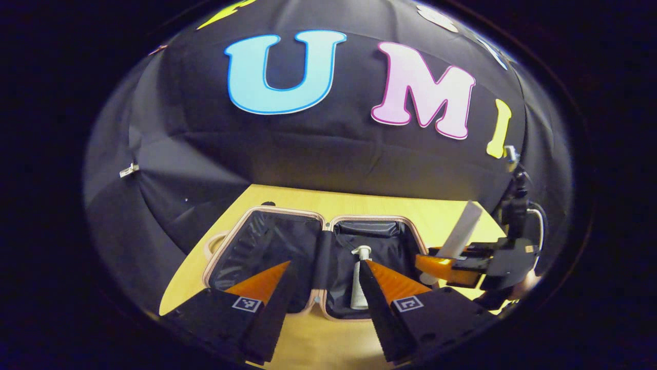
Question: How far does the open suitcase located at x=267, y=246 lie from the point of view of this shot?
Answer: The image puts the open suitcase located at x=267, y=246 at a depth of 36.3 centimetres.

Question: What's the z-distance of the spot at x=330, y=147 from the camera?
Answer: The distance from the camera to the spot at x=330, y=147 comes out to 46.0 centimetres.

